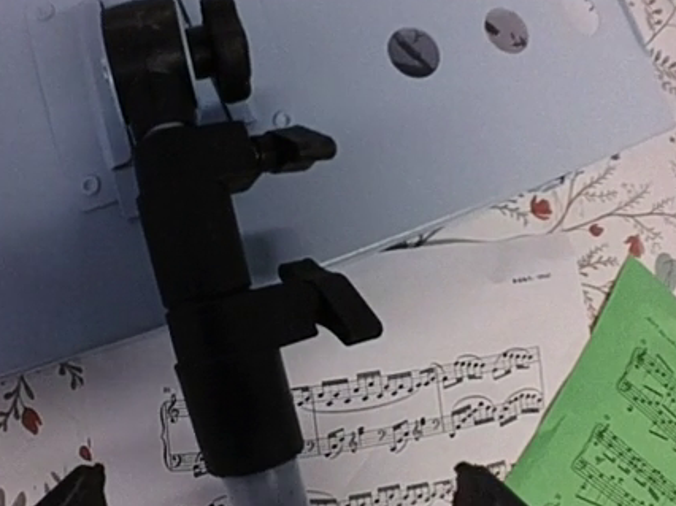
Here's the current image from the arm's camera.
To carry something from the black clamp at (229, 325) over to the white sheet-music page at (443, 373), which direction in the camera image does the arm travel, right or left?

right

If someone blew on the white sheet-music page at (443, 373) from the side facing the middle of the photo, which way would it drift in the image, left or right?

right

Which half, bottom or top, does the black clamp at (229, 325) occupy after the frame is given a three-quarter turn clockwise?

bottom

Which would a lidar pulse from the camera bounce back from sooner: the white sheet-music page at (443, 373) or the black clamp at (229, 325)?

the black clamp

